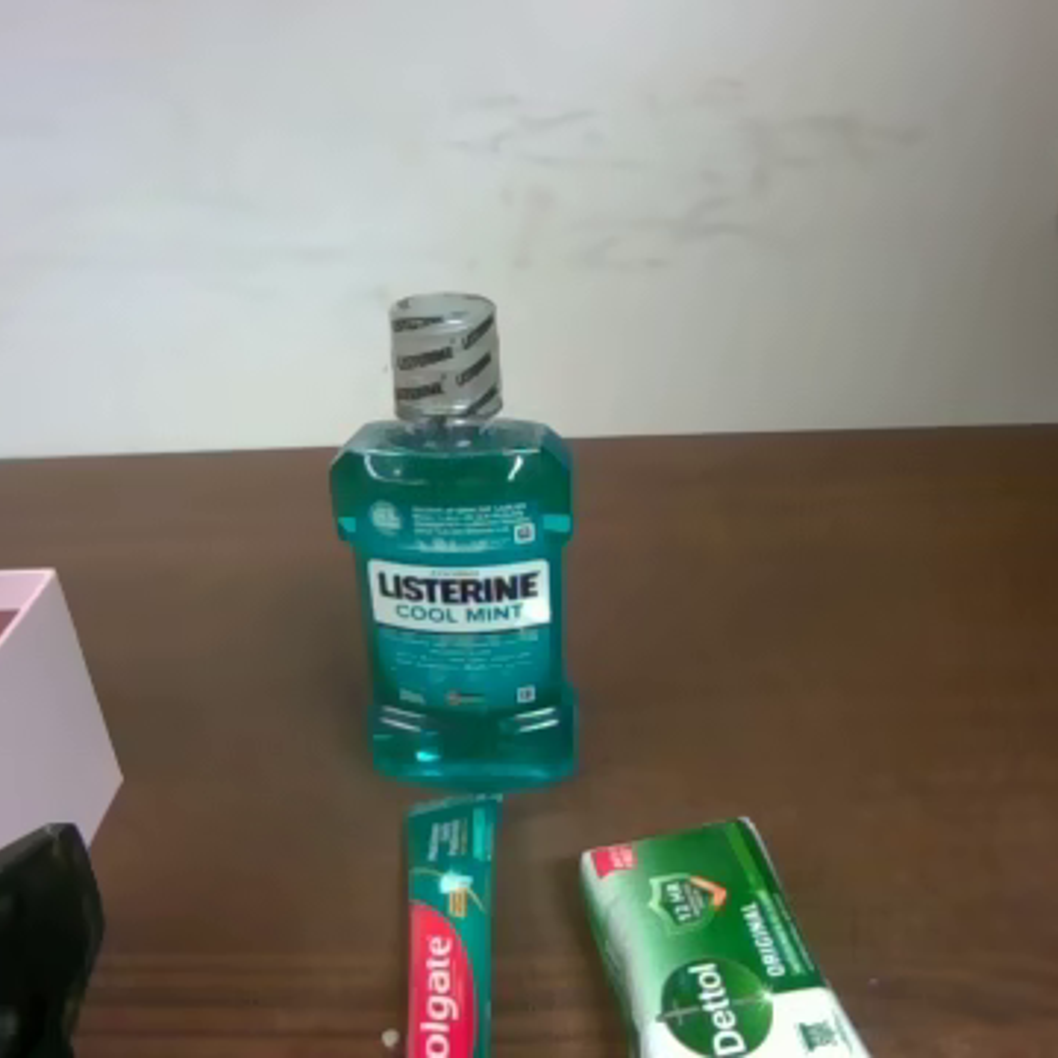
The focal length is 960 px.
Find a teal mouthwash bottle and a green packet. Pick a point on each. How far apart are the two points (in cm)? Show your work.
Teal mouthwash bottle: pixel (454, 480), depth ≈ 29.8 cm
Green packet: pixel (715, 974), depth ≈ 25.2 cm
Gap in the image plane ≈ 15.2 cm
Depth gap = 29.8 − 25.2 = 4.6 cm
Total distance = √(gap in the image plane² + depth gap²) = √(15.2² + 4.6²) = 15.9 cm
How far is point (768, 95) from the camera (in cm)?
54.1
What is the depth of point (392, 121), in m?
0.541
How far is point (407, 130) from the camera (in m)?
0.543
